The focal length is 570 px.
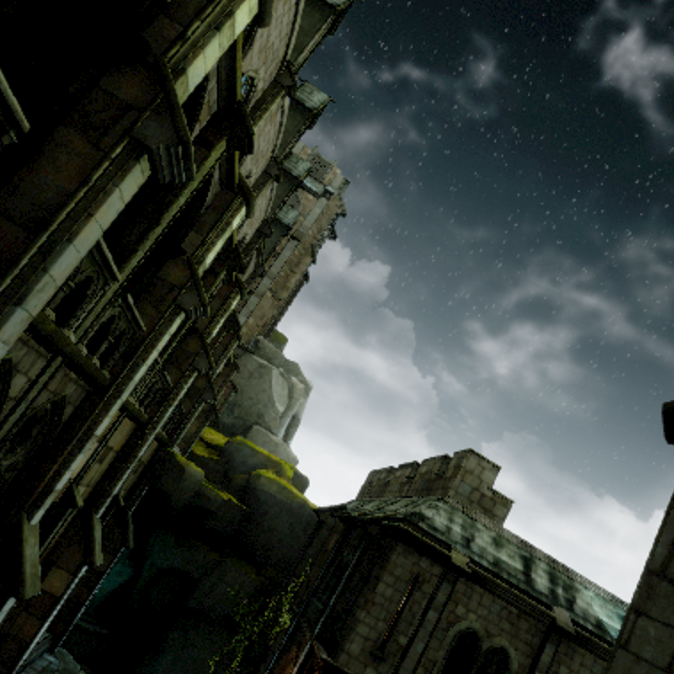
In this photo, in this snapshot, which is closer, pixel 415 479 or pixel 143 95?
pixel 143 95

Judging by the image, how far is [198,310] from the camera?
43.0ft

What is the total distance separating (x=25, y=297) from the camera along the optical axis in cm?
661

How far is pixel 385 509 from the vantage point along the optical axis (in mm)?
21436

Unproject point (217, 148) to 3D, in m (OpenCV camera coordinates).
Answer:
(-2.15, -3.38, 10.93)

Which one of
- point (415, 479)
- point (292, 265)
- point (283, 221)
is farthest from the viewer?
point (292, 265)

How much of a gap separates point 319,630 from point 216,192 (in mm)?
13165

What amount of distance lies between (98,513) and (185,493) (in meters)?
7.53

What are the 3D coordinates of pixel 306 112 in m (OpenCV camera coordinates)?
(-1.39, -10.62, 28.80)

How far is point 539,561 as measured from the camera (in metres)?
18.0

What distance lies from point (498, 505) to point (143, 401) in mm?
12004

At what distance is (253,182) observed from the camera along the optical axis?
27333mm

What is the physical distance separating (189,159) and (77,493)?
10516 mm

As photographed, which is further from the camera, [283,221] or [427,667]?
[283,221]

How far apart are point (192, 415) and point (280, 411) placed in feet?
51.6

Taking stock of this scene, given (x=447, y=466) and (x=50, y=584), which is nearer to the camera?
(x=50, y=584)

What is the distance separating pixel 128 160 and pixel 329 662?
45.4 ft

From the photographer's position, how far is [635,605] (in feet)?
15.2

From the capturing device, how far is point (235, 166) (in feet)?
42.9

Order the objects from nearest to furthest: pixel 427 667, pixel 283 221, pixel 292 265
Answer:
pixel 427 667
pixel 283 221
pixel 292 265

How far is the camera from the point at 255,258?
3774cm

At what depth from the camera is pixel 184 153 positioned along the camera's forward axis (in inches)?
295

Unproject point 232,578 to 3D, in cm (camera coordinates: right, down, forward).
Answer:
(-498, 1161, 2633)
